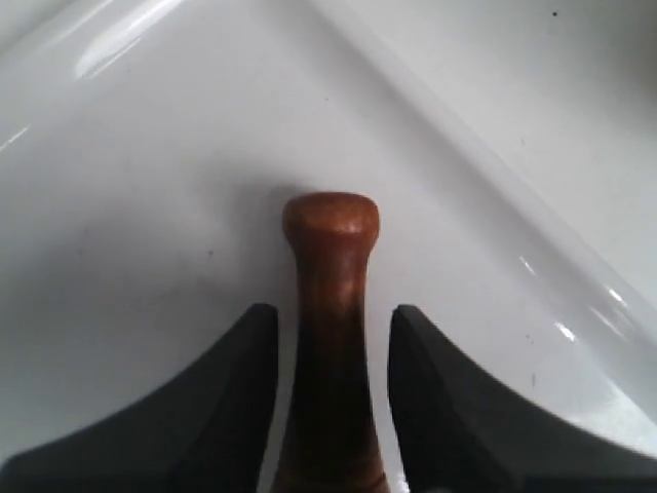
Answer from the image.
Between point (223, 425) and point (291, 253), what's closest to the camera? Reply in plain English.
The nearer one is point (223, 425).
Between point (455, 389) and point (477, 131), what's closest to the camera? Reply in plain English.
The nearer one is point (455, 389).
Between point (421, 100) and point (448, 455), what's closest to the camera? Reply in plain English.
The nearer one is point (448, 455).
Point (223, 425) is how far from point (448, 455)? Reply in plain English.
Close to 3.1cm.
